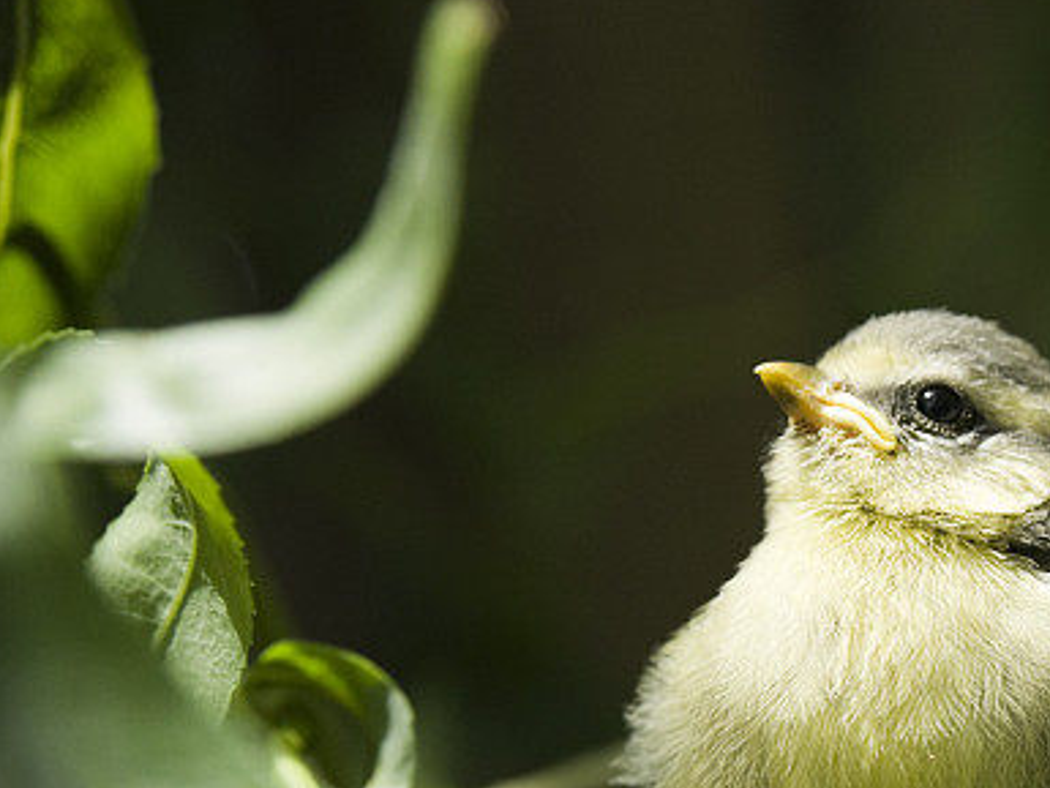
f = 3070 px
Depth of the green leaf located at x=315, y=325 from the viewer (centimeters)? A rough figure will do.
26 centimeters
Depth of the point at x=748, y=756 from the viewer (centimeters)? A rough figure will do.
36 centimeters
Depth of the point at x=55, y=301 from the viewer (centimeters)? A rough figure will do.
30 centimeters
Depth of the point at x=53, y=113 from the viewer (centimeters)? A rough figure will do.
30 centimeters
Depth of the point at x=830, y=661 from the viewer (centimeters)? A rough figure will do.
36 centimeters
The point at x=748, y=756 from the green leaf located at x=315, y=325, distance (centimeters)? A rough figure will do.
12 centimeters
